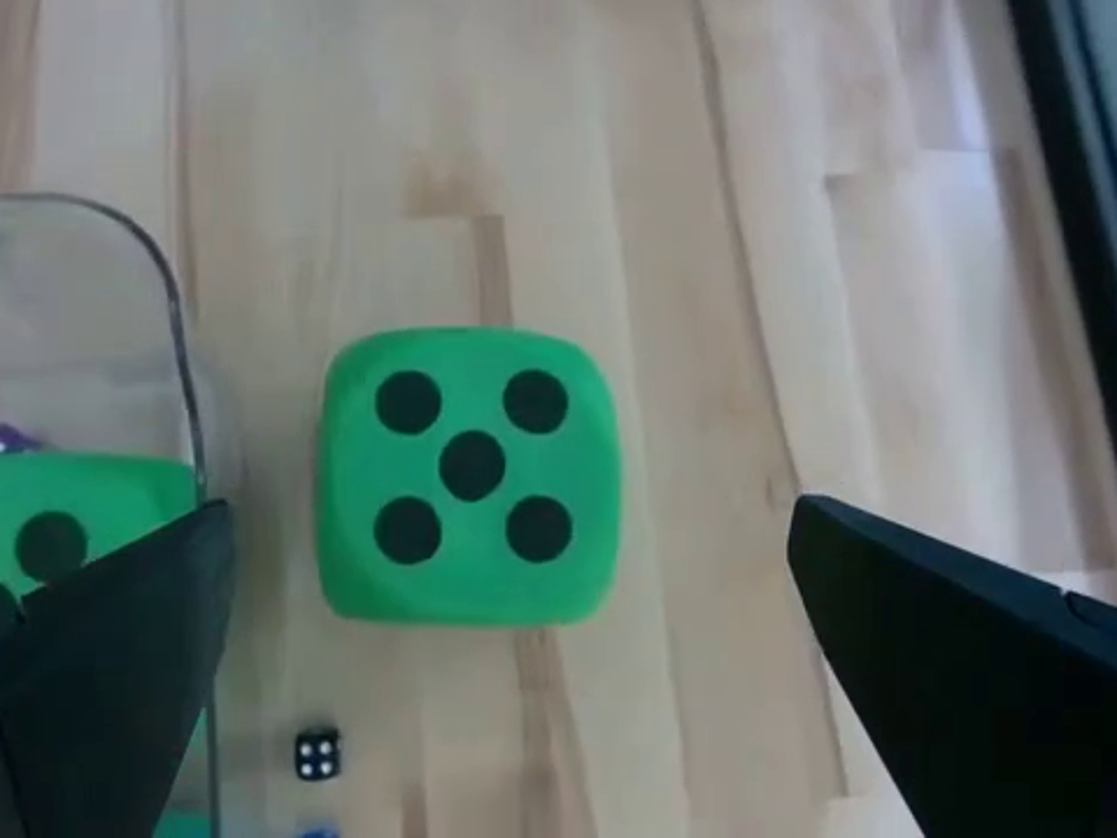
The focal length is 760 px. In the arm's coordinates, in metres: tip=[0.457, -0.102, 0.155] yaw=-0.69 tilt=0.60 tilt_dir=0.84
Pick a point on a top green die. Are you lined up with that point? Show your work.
Top green die: at (471, 473)
Spot straight below the gripper: (493, 571)
Gap right in the image ~ -0.006 m
Gap up in the image ~ 0.024 m
Image right, in the arm's axes = (cos(yaw), sin(yaw)) = (cos(-0.69), sin(-0.69)) = (0.771, -0.637)
Image up, in the arm's axes = (-sin(yaw), cos(yaw)) = (0.637, 0.771)
Move = gap right * image right + gap up * image up = -0.006 * (0.771, -0.637) + 0.024 * (0.637, 0.771) = (0.011, 0.022) m
Target = tip + move = (0.457, -0.102) + (0.011, 0.022) = (0.468, -0.080) m
Length of the move = sqrt(0.011**2 + 0.022**2) = 0.025 m
Lined up (within 0.02 m)? 0.025 >= 0.02, so no
